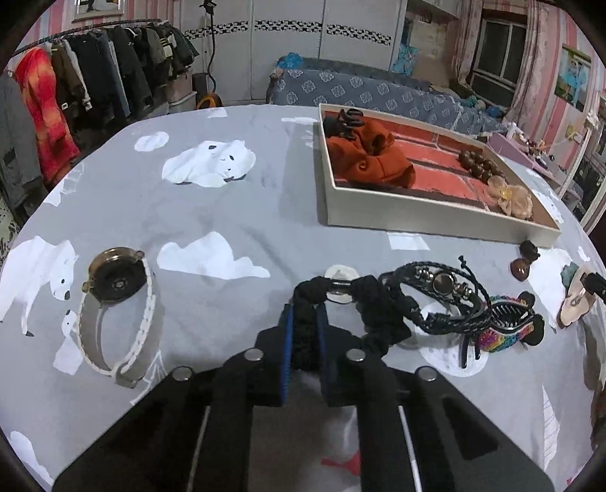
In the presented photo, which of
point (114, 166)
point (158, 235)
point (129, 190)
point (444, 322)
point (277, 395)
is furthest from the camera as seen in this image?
point (114, 166)

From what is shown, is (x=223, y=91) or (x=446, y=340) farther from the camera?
(x=223, y=91)

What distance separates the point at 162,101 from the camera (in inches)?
66.93

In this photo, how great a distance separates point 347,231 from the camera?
0.571ft

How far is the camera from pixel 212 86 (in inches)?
93.10

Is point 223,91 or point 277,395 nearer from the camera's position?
point 277,395

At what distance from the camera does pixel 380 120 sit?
320 millimetres

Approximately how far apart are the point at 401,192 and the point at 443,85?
12.522 feet

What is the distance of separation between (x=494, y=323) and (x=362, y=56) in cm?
355.1

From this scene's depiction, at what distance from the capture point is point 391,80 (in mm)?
2212

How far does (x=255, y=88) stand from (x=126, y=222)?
3367mm

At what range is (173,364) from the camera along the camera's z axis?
99 mm

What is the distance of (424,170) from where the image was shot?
255mm

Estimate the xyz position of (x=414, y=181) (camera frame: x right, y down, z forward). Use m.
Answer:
(0.116, -0.068, 0.218)

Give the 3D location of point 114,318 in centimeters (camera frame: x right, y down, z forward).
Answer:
(-12.1, 4.6, 10.9)

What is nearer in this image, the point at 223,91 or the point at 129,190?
the point at 129,190

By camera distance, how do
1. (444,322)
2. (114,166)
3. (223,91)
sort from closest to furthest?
1. (444,322)
2. (114,166)
3. (223,91)

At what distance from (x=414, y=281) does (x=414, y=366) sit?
2.22 inches

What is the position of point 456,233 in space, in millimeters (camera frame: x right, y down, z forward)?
(136, -11, 176)

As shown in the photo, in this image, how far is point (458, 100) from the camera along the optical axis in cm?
181.6

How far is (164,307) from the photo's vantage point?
121 mm

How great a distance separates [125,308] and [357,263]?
0.158m

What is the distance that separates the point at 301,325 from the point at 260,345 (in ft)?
0.095
